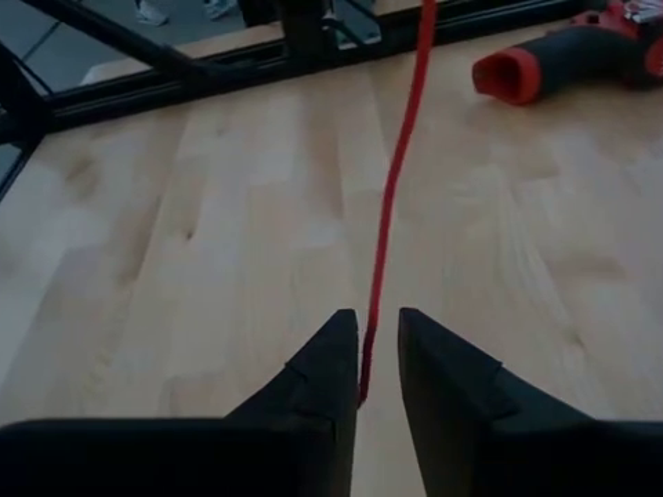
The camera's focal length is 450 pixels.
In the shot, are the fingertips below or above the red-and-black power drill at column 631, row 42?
below

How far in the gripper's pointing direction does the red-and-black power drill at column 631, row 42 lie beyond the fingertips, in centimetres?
30.5

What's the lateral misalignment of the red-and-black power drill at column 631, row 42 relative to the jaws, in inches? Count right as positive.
+9.1

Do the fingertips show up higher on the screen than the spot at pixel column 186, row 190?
no

